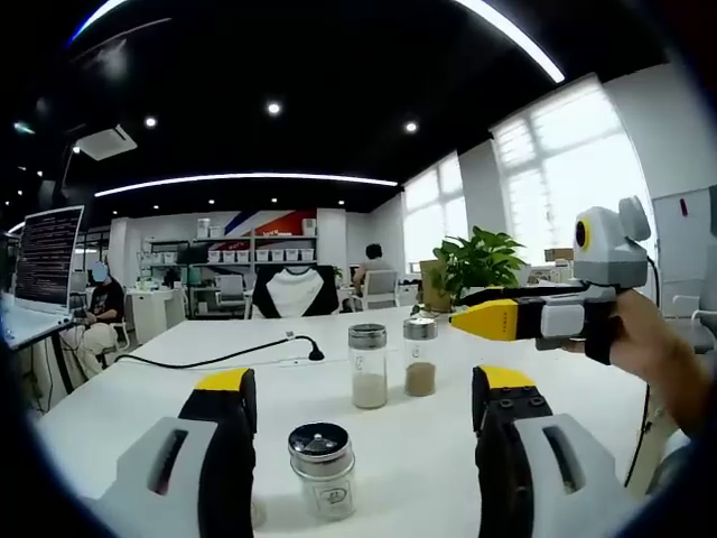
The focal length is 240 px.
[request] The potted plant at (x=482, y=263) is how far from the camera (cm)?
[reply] 80 centimeters from the camera.
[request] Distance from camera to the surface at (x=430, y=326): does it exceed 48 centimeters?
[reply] No
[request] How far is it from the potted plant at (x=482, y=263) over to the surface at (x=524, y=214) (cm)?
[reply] Approximately 188 centimeters.
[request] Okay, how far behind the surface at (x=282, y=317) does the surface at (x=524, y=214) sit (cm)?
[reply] Depth difference is 93 centimeters.
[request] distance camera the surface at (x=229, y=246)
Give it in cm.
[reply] About 453 centimeters.
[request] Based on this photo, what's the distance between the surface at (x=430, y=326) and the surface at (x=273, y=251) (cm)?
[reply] Roughly 490 centimeters.
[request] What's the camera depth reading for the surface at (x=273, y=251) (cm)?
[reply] The depth is 476 centimeters.
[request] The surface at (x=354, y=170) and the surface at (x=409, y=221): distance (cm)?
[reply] Roughly 141 centimeters in a straight line.
